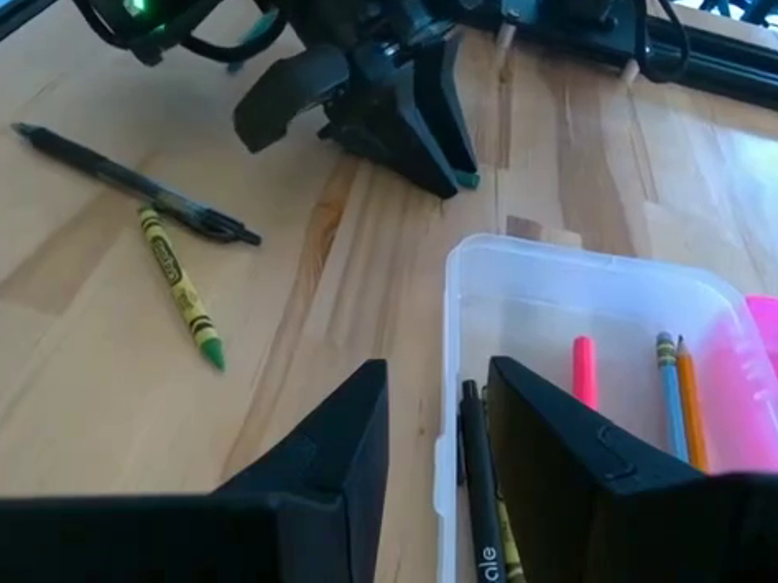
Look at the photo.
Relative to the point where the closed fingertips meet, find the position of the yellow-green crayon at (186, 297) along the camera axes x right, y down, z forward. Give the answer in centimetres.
(-9.1, -1.5, 11.0)
